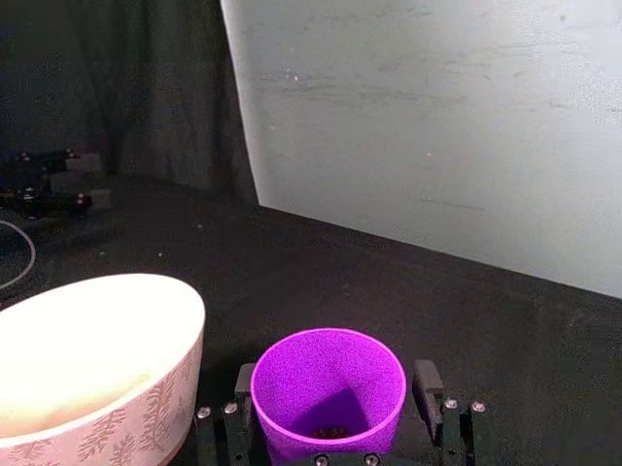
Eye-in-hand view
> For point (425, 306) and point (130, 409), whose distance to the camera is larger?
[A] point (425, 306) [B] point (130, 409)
[A]
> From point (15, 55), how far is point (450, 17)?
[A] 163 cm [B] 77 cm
[B]
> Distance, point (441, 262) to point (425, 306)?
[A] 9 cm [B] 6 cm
[A]
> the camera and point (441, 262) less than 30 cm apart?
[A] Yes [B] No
[B]
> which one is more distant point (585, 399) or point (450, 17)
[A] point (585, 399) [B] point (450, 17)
[B]
